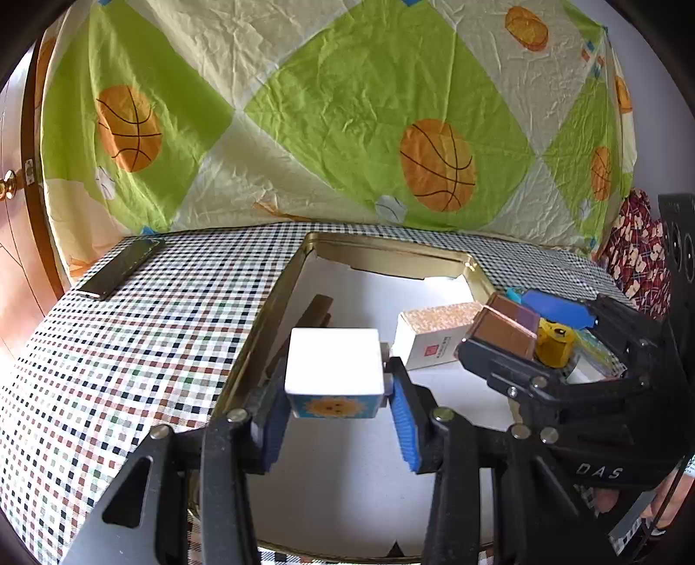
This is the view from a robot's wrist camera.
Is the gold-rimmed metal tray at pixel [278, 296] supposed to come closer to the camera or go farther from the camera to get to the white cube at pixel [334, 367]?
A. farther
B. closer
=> B
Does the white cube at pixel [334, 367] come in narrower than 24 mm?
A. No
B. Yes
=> A
